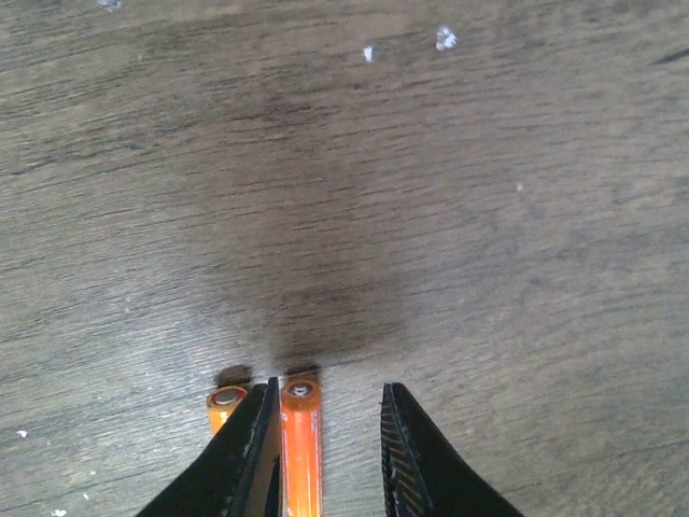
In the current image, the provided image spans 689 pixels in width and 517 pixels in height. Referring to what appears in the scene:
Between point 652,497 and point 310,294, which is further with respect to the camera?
point 652,497

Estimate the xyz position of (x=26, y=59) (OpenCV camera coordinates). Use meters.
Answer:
(-0.066, -0.041, 0.086)

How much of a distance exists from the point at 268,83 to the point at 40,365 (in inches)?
3.55

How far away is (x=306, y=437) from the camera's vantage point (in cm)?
10.3

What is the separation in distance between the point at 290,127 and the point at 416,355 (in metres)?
0.067

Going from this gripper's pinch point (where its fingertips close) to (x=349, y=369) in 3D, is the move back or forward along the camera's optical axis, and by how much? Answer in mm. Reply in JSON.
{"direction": "forward", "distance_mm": 18}

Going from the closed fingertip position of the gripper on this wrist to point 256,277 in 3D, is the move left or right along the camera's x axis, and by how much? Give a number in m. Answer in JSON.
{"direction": "left", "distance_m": 0.023}

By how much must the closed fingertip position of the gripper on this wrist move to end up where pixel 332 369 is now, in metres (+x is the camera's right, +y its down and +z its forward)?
(-0.004, -0.004, 0.018)

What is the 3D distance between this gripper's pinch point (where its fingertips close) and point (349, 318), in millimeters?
23

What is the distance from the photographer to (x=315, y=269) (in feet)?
0.343

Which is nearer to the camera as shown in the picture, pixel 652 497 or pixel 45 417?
pixel 45 417

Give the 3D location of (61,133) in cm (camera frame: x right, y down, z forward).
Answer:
(-6.1, -2.7, 9.1)

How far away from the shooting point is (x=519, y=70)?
0.313 feet

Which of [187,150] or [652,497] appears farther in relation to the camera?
[652,497]

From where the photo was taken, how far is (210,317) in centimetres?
10.6

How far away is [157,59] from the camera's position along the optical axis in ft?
0.290

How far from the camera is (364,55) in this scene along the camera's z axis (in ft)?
0.301

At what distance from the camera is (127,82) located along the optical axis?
89mm

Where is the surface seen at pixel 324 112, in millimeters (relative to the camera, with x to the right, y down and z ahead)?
(-4, -33, 94)

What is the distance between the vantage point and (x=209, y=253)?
0.332 ft

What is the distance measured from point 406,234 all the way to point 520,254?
3.1cm

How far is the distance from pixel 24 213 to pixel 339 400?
0.090 m

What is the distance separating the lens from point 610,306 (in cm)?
11.5

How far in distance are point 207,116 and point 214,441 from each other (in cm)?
6.6

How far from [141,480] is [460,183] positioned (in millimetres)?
119
